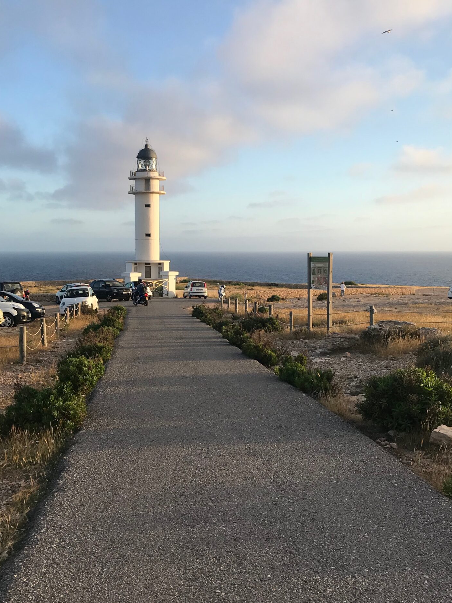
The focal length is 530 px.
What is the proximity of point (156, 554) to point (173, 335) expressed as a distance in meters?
13.9

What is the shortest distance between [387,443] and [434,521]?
7.34ft

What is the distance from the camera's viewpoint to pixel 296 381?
9425mm

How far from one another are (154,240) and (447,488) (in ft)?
138

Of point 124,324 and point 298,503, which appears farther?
point 124,324

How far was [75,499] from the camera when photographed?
483 centimetres

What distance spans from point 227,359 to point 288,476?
24.1 feet

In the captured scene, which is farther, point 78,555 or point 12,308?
point 12,308

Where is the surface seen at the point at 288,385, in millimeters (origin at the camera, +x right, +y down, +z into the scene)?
(1137, 1523, 9748)

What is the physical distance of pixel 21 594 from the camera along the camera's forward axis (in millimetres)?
3369

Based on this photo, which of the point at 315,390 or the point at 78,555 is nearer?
the point at 78,555

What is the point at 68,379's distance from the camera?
363 inches

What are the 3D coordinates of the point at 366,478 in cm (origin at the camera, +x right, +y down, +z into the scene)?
(138, 173, 531)

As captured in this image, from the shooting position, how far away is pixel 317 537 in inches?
161

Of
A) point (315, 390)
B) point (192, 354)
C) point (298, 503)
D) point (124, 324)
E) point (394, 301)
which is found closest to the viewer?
point (298, 503)

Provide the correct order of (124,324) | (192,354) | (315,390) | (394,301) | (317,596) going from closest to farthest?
(317,596)
(315,390)
(192,354)
(124,324)
(394,301)

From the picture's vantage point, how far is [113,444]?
21.2ft

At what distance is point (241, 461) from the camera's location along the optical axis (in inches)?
227

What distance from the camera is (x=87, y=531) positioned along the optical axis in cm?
421

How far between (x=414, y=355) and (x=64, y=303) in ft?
63.2

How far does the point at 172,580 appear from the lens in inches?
138

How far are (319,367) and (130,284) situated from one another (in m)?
29.7

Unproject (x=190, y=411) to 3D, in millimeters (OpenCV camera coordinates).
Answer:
(-531, 1623, 7925)
